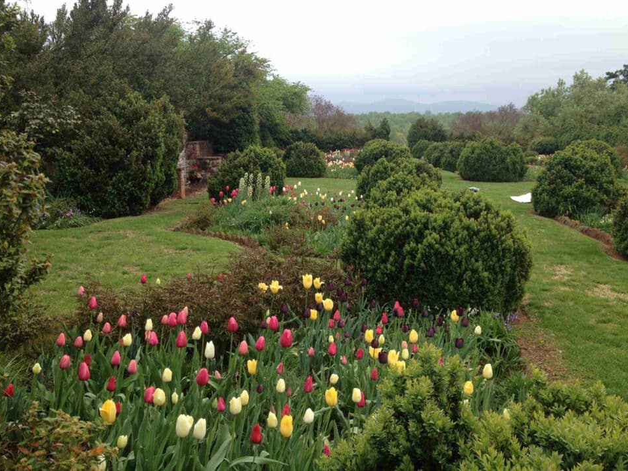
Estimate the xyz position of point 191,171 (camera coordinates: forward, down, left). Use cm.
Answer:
(1809, -229, 440)

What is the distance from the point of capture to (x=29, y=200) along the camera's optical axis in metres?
3.27

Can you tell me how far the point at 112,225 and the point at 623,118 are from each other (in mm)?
38669

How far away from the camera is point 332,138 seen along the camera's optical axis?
3050 cm

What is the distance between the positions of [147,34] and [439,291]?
12752 millimetres

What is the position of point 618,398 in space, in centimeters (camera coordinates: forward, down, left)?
(197, 63, -119)

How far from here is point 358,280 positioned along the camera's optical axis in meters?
5.13

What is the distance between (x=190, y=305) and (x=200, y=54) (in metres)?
16.2

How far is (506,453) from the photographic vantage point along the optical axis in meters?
1.74

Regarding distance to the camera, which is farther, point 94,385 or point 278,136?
point 278,136

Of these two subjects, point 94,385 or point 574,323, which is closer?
point 94,385

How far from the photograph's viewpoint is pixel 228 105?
18.5m

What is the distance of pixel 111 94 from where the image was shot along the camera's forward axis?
466 inches

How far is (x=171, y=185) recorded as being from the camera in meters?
12.3

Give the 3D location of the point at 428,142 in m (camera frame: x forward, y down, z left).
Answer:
(30.89, -5.71, -7.02)

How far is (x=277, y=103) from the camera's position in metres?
27.8

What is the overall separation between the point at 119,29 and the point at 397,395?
1447cm

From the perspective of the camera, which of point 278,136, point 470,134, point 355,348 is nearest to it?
point 355,348

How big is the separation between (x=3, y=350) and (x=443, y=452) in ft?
11.4

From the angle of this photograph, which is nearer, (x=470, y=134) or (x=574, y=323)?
(x=574, y=323)

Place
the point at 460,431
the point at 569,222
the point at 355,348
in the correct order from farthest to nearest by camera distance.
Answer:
1. the point at 569,222
2. the point at 355,348
3. the point at 460,431

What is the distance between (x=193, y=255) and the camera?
25.6 ft

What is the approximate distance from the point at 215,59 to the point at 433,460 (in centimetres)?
2017
